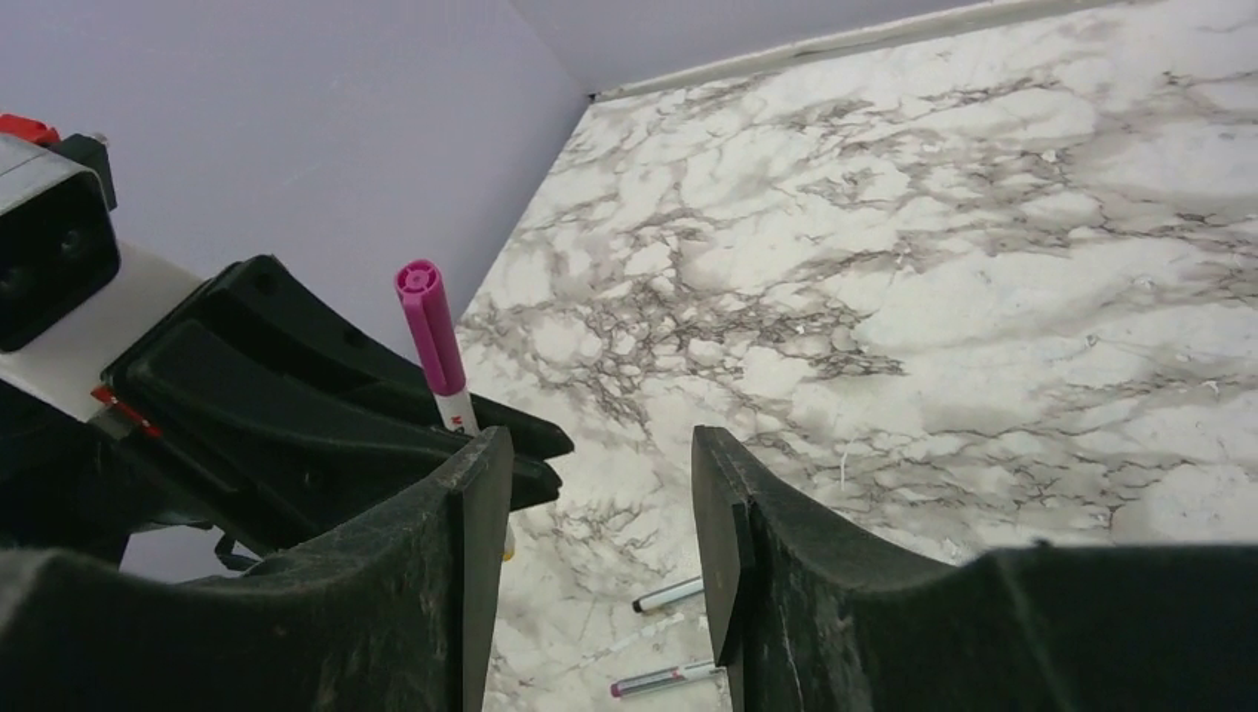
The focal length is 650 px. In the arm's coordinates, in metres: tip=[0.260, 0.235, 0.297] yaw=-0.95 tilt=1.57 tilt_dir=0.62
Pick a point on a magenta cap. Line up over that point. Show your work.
Magenta cap: pixel (422, 289)
Spot straight below the gripper: (927, 681)
Error right in the image ≈ -0.031 m
Error up in the image ≈ 0.038 m
Image right, in the arm's axes = (cos(yaw), sin(yaw)) = (cos(-0.95), sin(-0.95)) = (0.582, -0.813)
Image up, in the arm's axes = (-sin(yaw), cos(yaw)) = (0.813, 0.582)
Move = error right × image right + error up × image up = -0.031 × (0.582, -0.813) + 0.038 × (0.813, 0.582) = (0.013, 0.047) m
Target = tip + move = (0.260, 0.235) + (0.013, 0.047) = (0.273, 0.282) m
Length of the move = √(0.013² + 0.047²) = 0.049 m
Lined up already (within 0.02 m)? 0.049 ≥ 0.02, so no
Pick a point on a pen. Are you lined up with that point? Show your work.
Pen: pixel (666, 678)
Spot straight below the gripper: (927, 681)
Error right in the image ≈ -0.155 m
Error up in the image ≈ 0.024 m
Image right, in the arm's axes = (cos(yaw), sin(yaw)) = (cos(-0.95), sin(-0.95)) = (0.582, -0.813)
Image up, in the arm's axes = (-sin(yaw), cos(yaw)) = (0.813, 0.582)
Move = error right × image right + error up × image up = -0.155 × (0.582, -0.813) + 0.024 × (0.813, 0.582) = (-0.071, 0.140) m
Target = tip + move = (0.260, 0.235) + (-0.071, 0.140) = (0.189, 0.375) m
Length of the move = √((-0.071)² + 0.140²) = 0.157 m
Lined up (within 0.02 m)? 0.157 ≥ 0.02, so no
